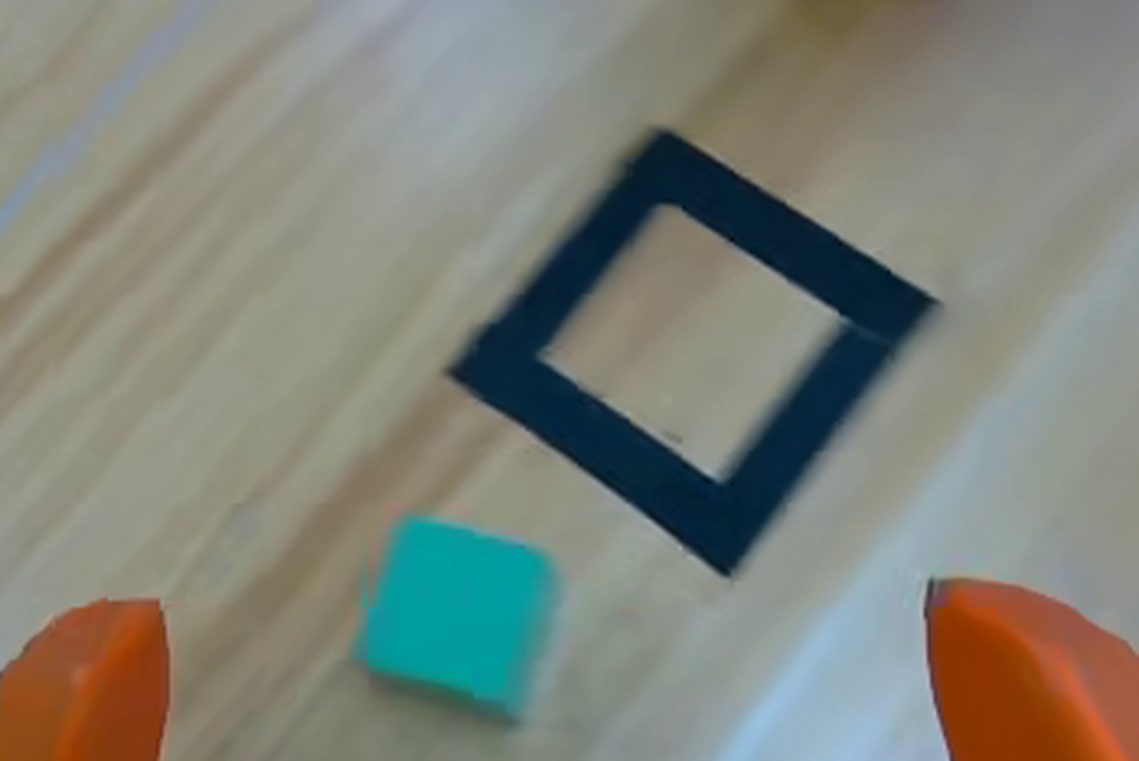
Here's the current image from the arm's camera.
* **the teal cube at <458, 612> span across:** 0.04 m.
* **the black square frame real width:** 0.10 m.
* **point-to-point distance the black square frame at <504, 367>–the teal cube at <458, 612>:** 0.09 m.
